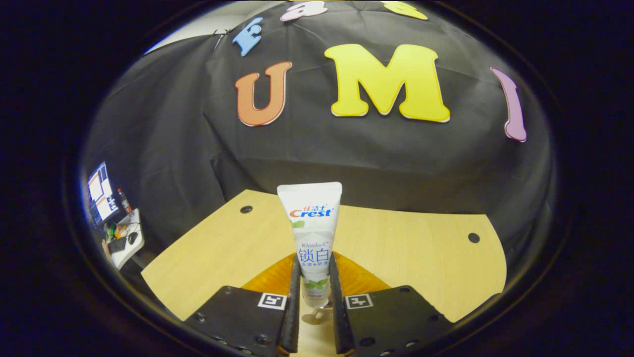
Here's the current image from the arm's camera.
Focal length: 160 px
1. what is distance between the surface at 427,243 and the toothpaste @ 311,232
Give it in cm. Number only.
41.7
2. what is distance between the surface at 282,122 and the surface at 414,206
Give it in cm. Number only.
60.0
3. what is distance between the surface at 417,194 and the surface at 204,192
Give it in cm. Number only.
105.2
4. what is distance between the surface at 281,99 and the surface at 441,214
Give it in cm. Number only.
77.7
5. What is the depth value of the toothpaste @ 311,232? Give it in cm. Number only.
11.6
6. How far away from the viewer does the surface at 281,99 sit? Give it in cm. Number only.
52.0
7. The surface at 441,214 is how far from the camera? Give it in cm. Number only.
44.0
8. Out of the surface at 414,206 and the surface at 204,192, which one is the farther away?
surface at 204,192
